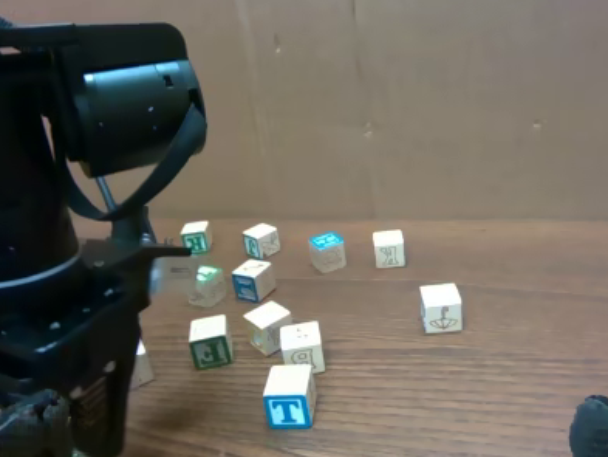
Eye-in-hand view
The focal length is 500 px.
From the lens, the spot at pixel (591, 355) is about 35.6 cm away.
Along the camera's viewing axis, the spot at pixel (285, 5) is 57.2 cm out.
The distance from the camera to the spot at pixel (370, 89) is 57.6 cm.
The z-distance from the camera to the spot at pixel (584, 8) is 46.8 cm.
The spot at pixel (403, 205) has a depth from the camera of 62.3 cm.
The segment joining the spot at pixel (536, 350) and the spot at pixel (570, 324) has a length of 4.7 cm.
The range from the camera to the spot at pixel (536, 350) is 37.1 cm.
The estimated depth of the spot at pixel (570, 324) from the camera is 39.3 cm.
